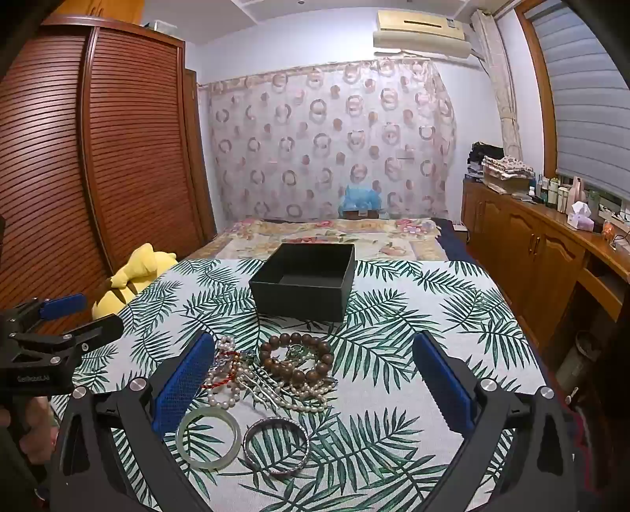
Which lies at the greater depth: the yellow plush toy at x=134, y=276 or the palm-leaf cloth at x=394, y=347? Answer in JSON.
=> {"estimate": "yellow plush toy"}
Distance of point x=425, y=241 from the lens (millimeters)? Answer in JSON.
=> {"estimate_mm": 1225}
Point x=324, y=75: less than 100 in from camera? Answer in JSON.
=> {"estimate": true}
